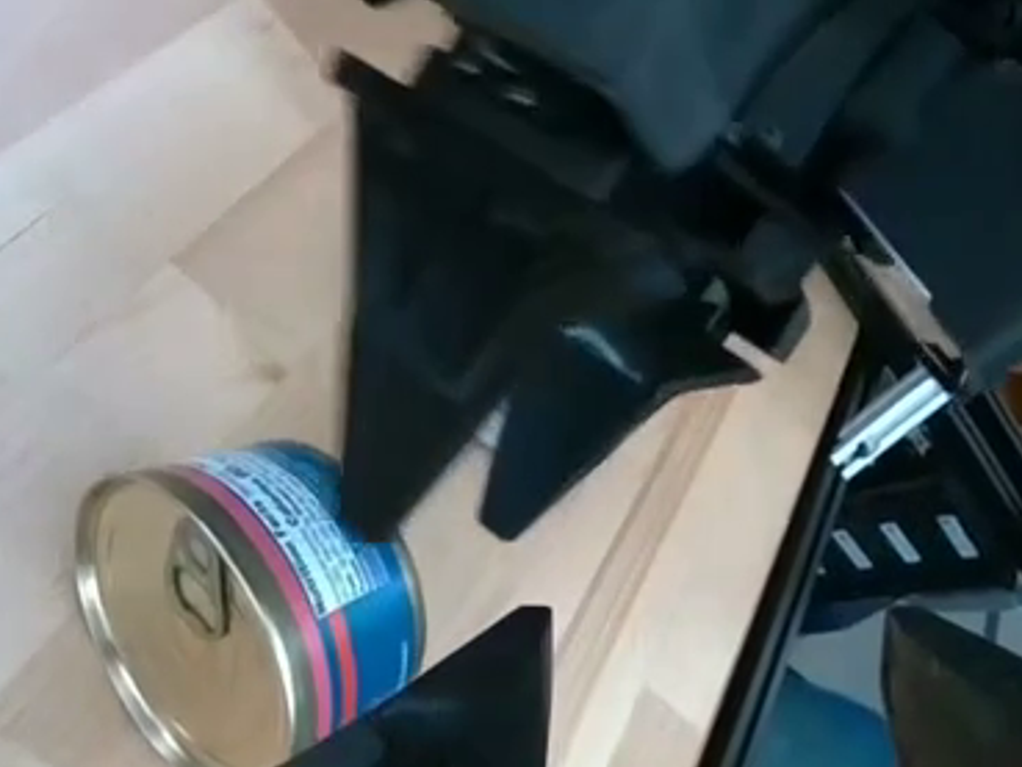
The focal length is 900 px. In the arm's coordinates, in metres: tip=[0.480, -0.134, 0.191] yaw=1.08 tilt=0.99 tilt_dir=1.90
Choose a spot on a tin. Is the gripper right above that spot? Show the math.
Tin: pixel (247, 605)
Spot straight below the gripper: (227, 710)
Offset right in the image ≈ -0.007 m, ignoring height (the point only appears right of the landing spot because of the viewpoint)
Offset up in the image ≈ 0.020 m
Image right, in the arm's axes = (cos(yaw), sin(yaw)) = (cos(1.08), sin(1.08)) = (0.471, 0.882)
Image up, in the arm's axes = (-sin(yaw), cos(yaw)) = (-0.882, 0.471)
Move = offset right · image right + offset up · image up = -0.007 · (0.471, 0.882) + 0.020 · (-0.882, 0.471) = (-0.021, 0.003) m
Target = tip + move = (0.480, -0.134) + (-0.021, 0.003) = (0.459, -0.131) m
Distance to move = √((-0.021)² + 0.003²) = 0.021 m
Lined up (within 0.02 m)? 0.021 ≥ 0.02, so no
